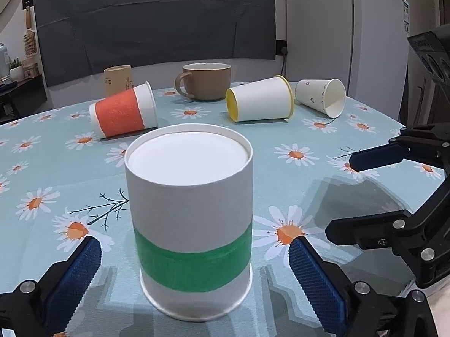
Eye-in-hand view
- I'm about to grab the green cup seen at (x=190, y=217). How wide is it, in inches?
- Approximately 2.0 inches.
- Compare the depth of the green cup seen at (x=190, y=217) and the tan cup seen at (x=117, y=79). Which is farther?
- The tan cup.
- What is the true 3D distance from the small white cup seen at (x=321, y=100) to the table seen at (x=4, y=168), in inches?
- Approximately 21.3 inches.
- If you stretched a string from the yellow-rimmed cup seen at (x=259, y=103) straight to the fridge seen at (x=342, y=39), how long would it be, in inches?
- Approximately 29.9 inches.
- ok so the brown mug and the yellow-rimmed cup seen at (x=259, y=103), which one is further away from the camera in this shot
- The brown mug.
